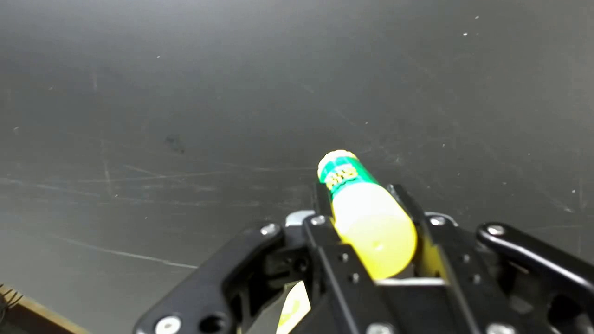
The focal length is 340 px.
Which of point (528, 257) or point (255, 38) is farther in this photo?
point (255, 38)

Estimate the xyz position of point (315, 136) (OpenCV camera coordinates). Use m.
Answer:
(0.015, -0.028, 0.289)

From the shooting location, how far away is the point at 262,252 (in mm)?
112

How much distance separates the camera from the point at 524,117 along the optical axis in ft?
0.863

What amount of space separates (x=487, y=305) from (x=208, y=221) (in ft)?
0.941

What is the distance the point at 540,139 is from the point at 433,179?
85 mm

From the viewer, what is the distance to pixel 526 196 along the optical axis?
28.3 cm

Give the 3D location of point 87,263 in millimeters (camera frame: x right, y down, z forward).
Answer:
(-230, 103, 371)

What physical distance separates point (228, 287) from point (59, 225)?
35.2 centimetres

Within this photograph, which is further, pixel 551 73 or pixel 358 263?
pixel 551 73

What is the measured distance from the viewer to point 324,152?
29.3cm

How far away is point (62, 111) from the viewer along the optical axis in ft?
1.026

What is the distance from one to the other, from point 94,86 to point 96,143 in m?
0.053

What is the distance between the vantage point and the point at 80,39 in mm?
287

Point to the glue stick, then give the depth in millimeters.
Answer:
[377, 231], 132 millimeters

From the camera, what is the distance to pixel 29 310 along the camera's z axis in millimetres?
1453

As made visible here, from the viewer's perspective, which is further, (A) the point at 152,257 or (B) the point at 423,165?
(A) the point at 152,257

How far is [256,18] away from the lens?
0.263 metres
